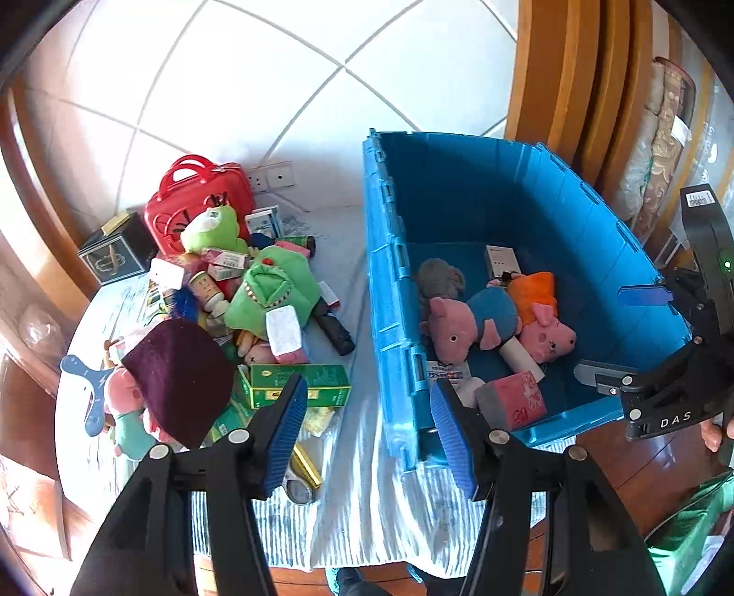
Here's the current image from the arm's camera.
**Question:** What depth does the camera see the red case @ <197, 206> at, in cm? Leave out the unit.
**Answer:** 57.4

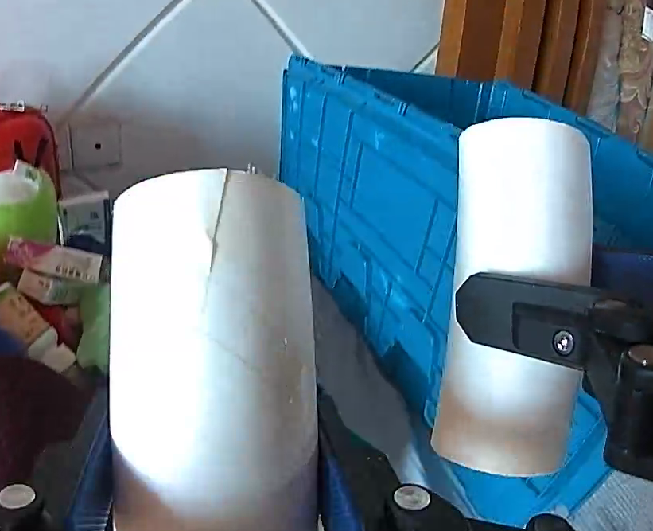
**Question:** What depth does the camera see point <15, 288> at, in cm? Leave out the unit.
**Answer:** 41.1

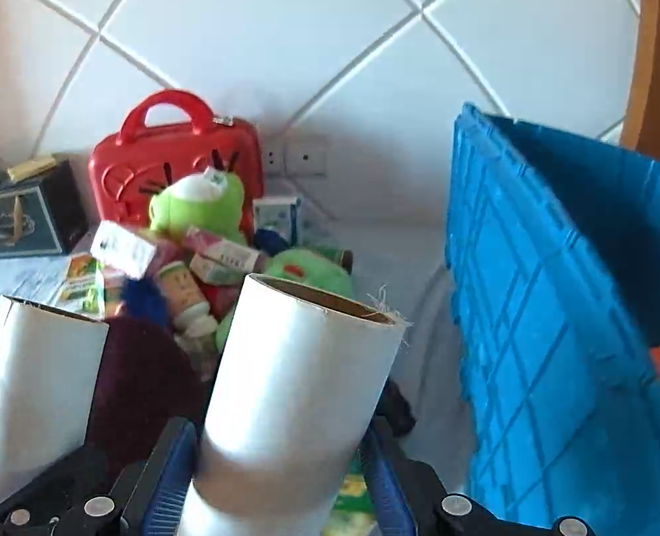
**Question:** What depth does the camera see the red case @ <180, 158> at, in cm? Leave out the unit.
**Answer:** 60.4

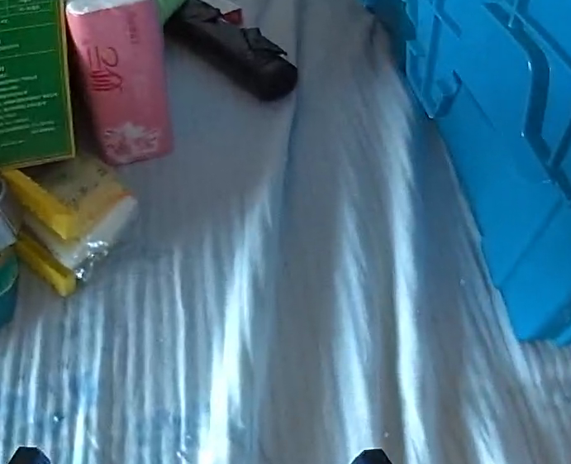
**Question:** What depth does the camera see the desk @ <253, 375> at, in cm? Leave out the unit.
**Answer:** 23.0

